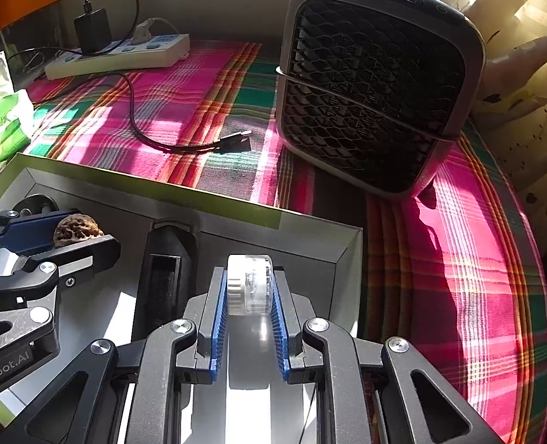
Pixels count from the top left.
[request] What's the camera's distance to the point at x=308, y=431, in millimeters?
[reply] about 89 mm
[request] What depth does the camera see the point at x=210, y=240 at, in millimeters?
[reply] about 142 mm
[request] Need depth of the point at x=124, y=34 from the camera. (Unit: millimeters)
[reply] about 367 mm
